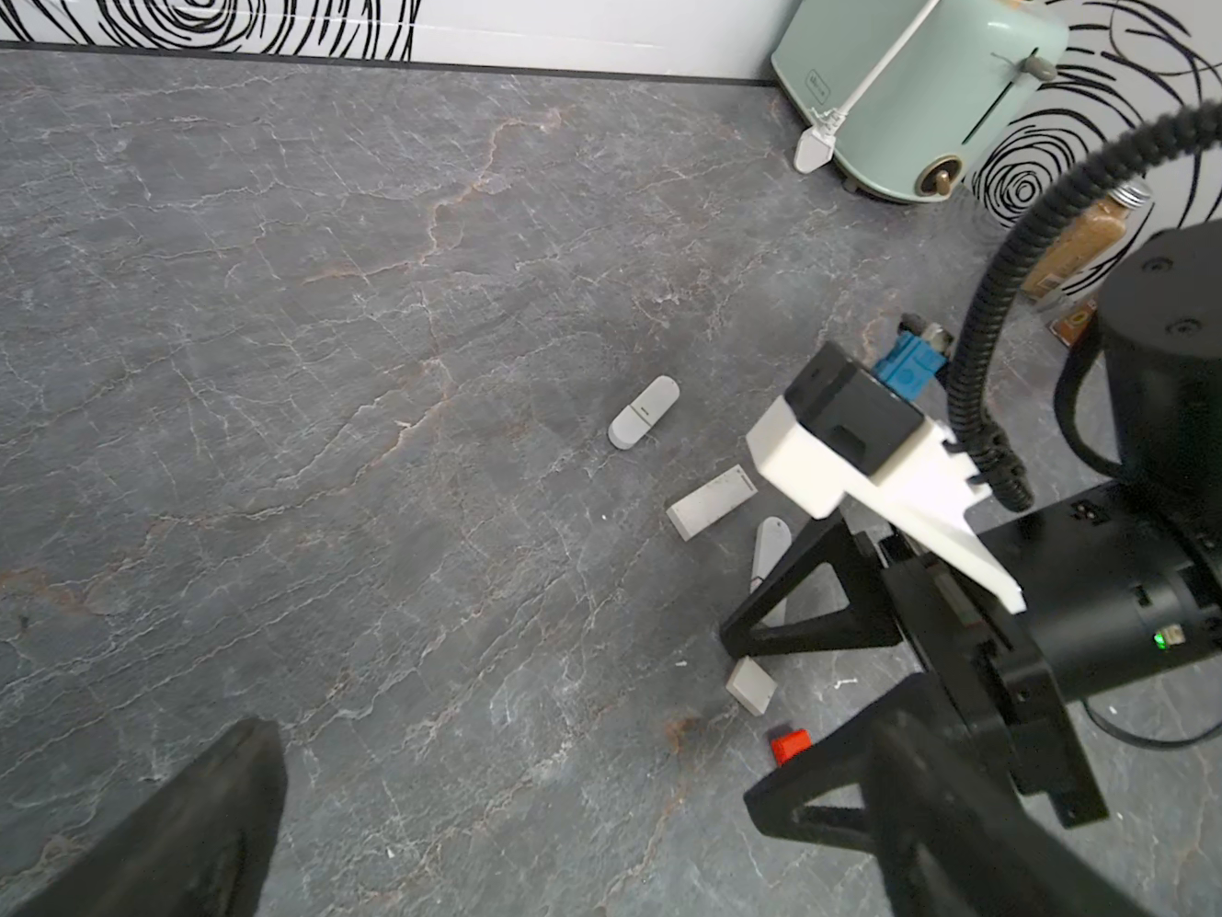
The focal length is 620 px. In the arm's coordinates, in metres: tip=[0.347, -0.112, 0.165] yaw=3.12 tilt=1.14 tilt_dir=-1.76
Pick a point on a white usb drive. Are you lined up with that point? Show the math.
White usb drive: pixel (713, 500)
Going straight down, the gripper lands at: (413, 825)
Error right in the image ≈ 0.136 m
Error up in the image ≈ 0.138 m
Image right, in the arm's axes = (cos(yaw), sin(yaw)) = (cos(3.12), sin(3.12)) = (-1.000, 0.022)
Image up, in the arm's axes = (-sin(yaw), cos(yaw)) = (-0.022, -1.000)
Move = error right × image right + error up × image up = 0.136 × (-1.000, 0.022) + 0.138 × (-0.022, -1.000) = (-0.139, -0.135) m
New position = tip + move = (0.347, -0.112) + (-0.139, -0.135) = (0.208, -0.247) m
Length of the move = √((-0.139)² + (-0.135)²) = 0.194 m
Lined up (within 0.02 m)? 0.194 ≥ 0.02, so no
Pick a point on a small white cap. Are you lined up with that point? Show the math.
Small white cap: pixel (751, 684)
Going straight down, the gripper lands at: (413, 825)
Error right in the image ≈ 0.148 m
Error up in the image ≈ 0.054 m
Image right, in the arm's axes = (cos(yaw), sin(yaw)) = (cos(3.12), sin(3.12)) = (-1.000, 0.022)
Image up, in the arm's axes = (-sin(yaw), cos(yaw)) = (-0.022, -1.000)
Move = error right × image right + error up × image up = 0.148 × (-1.000, 0.022) + 0.054 × (-0.022, -1.000) = (-0.149, -0.051) m
New position = tip + move = (0.347, -0.112) + (-0.149, -0.051) = (0.198, -0.163) m
Length of the move = √((-0.149)² + (-0.051)²) = 0.157 m
Lined up (within 0.02 m)? 0.157 ≥ 0.02, so no
